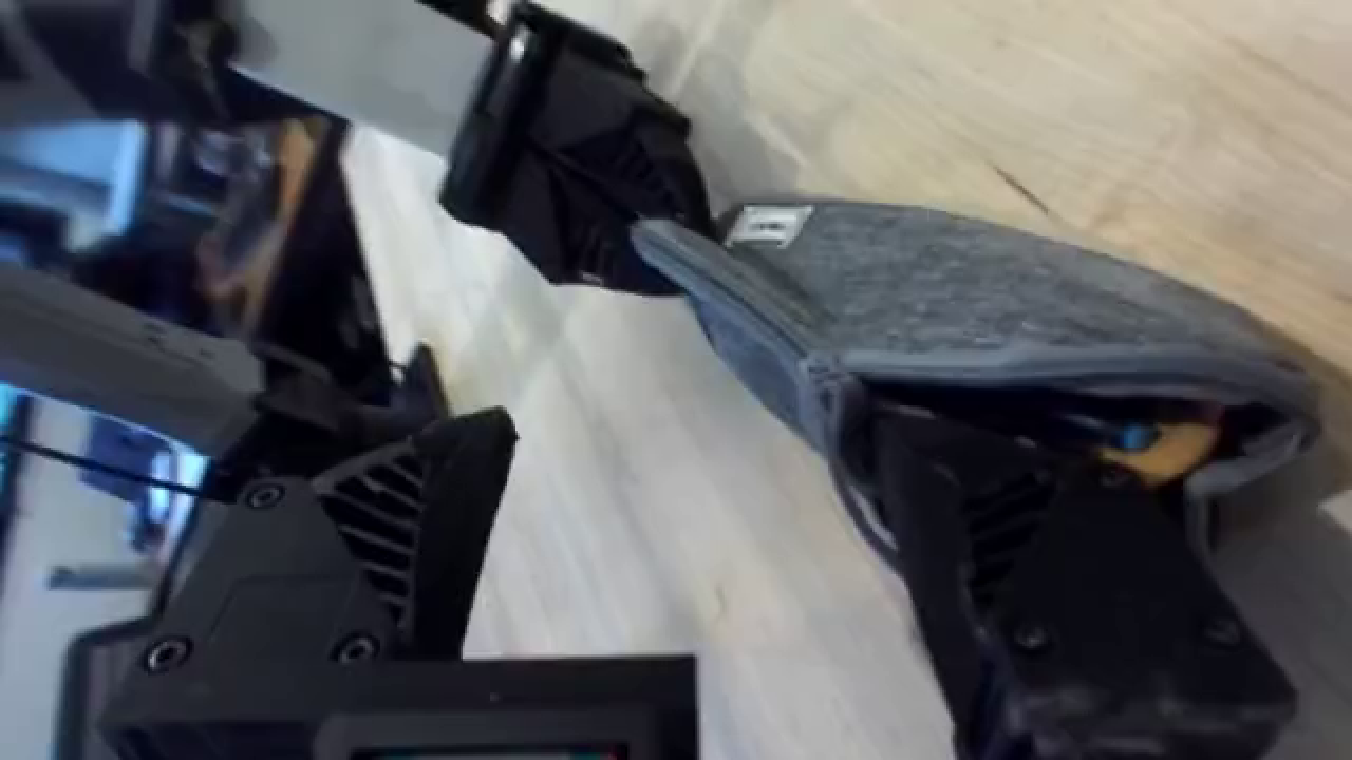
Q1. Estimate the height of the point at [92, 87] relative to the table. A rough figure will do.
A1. 252mm.

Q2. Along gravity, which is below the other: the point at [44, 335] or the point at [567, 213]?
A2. The point at [567, 213].

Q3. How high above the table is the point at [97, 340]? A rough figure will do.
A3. 230mm.

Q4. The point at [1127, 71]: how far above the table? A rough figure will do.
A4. 0mm.

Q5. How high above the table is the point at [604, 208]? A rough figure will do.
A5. 77mm.

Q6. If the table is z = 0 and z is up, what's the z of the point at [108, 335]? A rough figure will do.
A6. 226mm.

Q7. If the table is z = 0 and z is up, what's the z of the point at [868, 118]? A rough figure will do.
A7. 0mm.

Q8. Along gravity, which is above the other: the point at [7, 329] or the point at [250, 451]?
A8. The point at [7, 329].

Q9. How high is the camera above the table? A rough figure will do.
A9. 247mm.

